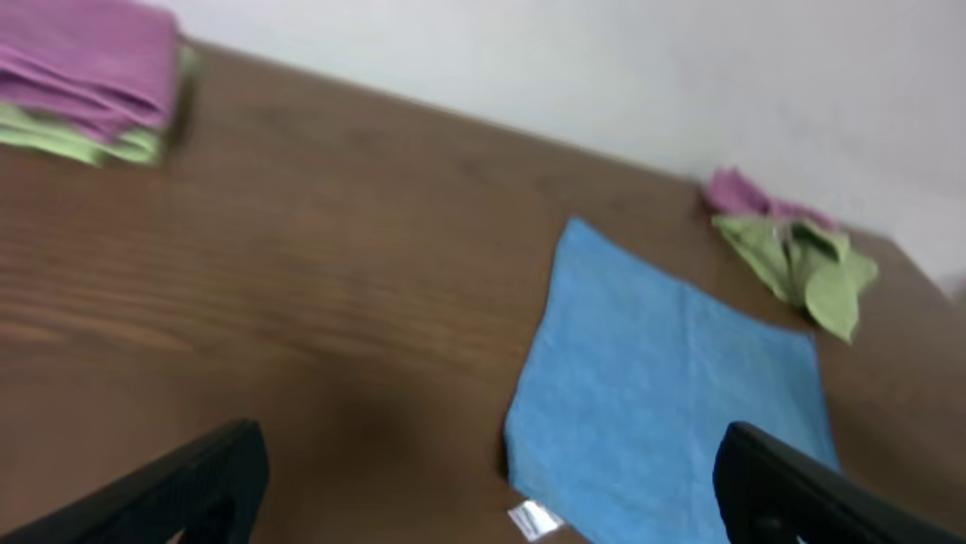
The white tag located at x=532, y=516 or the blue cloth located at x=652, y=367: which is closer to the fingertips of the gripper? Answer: white tag
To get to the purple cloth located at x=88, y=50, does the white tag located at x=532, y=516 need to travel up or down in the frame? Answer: up
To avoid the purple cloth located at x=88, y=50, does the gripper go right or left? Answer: right
